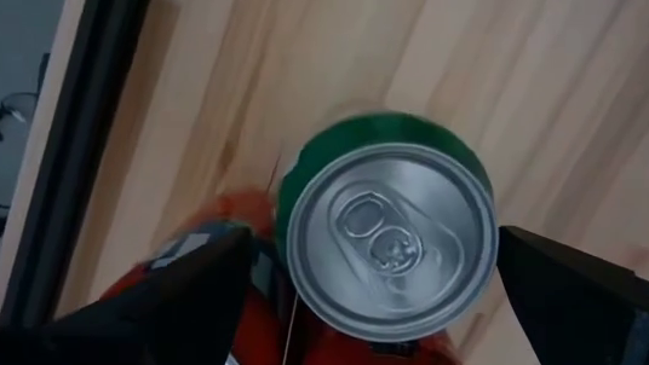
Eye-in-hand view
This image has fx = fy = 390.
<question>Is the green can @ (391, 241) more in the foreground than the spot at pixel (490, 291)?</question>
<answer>Yes</answer>
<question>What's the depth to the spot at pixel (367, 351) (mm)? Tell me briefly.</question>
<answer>The camera sees the spot at pixel (367, 351) at a depth of 120 millimetres.</answer>
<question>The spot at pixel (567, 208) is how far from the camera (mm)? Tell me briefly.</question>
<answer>The z-distance from the camera to the spot at pixel (567, 208) is 221 millimetres.</answer>
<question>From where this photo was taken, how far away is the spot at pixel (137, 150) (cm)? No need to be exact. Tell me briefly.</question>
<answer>The camera sees the spot at pixel (137, 150) at a depth of 22 centimetres.</answer>
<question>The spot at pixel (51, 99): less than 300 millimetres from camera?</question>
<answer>Yes</answer>
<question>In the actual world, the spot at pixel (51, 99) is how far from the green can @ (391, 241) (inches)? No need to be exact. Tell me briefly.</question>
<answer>Straight-line distance, the spot at pixel (51, 99) to the green can @ (391, 241): 8 inches.</answer>
